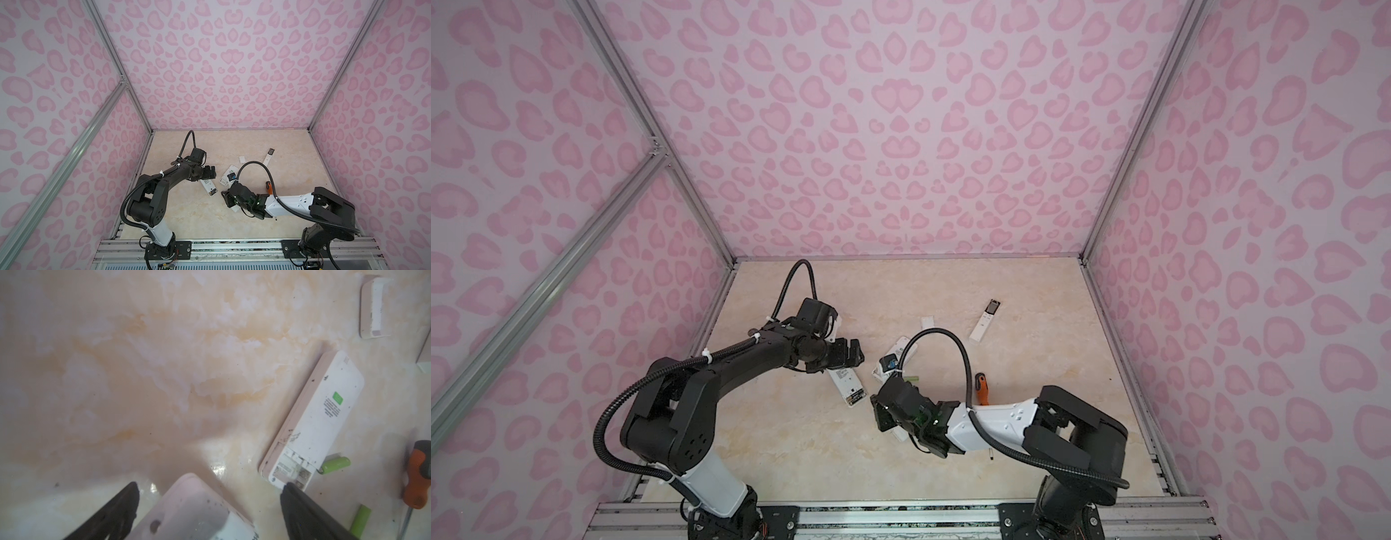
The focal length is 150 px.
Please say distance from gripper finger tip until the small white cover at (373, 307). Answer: 239 millimetres
